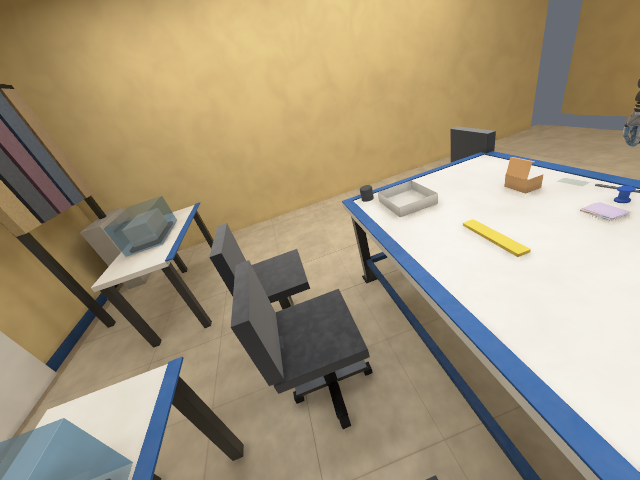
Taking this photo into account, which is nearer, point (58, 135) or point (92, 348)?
point (92, 348)

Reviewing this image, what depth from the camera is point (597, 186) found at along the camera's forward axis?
132.2 cm

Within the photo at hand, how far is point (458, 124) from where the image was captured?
3997 mm

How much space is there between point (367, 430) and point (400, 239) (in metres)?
1.00

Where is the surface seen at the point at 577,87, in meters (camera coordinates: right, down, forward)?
(4.093, -2.424, 4.150)

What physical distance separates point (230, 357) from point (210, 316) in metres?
0.60

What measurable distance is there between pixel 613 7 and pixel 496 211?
469.0cm

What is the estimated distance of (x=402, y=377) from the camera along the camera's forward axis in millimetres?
1517

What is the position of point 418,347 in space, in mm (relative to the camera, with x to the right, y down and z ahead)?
(621, 677, 1645)

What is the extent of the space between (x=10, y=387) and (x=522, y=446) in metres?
3.32

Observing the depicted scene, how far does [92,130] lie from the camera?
2989 mm

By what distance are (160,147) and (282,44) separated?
1.91 metres

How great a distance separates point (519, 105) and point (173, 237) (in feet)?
17.07

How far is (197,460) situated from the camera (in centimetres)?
143.2

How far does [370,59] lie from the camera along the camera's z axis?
331.9cm

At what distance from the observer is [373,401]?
1.45 m

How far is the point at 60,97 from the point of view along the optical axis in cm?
279.7

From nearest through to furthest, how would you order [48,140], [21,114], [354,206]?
1. [354,206]
2. [21,114]
3. [48,140]

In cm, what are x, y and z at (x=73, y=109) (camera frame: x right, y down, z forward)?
(-270.6, -143.3, 286.7)

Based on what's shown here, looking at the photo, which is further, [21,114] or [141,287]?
[141,287]

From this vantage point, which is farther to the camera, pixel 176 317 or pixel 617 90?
pixel 617 90

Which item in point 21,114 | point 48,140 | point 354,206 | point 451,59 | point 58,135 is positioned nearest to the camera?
point 354,206

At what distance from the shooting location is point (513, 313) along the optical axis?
0.87 metres
